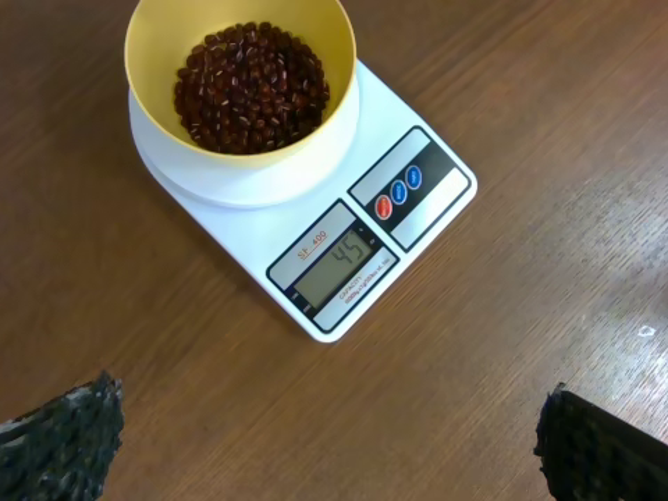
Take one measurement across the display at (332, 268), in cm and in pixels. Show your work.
True size: about 5.2 cm
Opposite edges: (304, 297), (362, 239)
Size in pixels = sqrt((362 - 304)^2 + (297 - 239)^2) = 82 px
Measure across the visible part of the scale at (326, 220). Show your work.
True size: about 15.1 cm
Opposite edges: (214, 237), (375, 75)
Size in pixels = sqrt((375 - 214)^2 + (237 - 75)^2) = 228 px
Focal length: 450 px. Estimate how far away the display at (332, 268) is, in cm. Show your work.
Distance = focal length * true size / size in pixels = 450 * 5.2 / 82 = 28.5 cm
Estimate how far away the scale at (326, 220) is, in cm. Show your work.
Distance = focal length * true size / size in pixels = 450 * 15.1 / 228 = 29.8 cm
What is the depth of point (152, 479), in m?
0.274
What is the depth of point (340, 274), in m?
0.286
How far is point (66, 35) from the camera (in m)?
0.321
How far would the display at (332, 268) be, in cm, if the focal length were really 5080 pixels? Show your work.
Distance = focal length * true size / size in pixels = 5080 * 5.2 / 82 = 322.1 cm
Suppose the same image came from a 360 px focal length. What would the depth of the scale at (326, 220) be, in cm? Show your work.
Distance = focal length * true size / size in pixels = 360 * 15.1 / 228 = 23.8 cm
